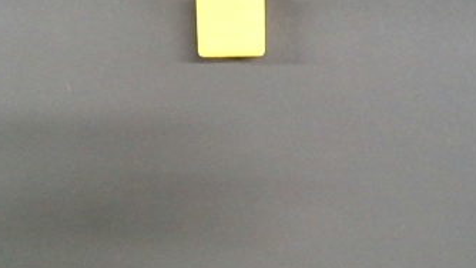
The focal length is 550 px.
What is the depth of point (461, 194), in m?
0.48
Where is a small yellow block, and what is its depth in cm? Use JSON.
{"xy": [228, 13], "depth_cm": 40.6}
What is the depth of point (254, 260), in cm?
49.3
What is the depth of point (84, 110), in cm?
47.1
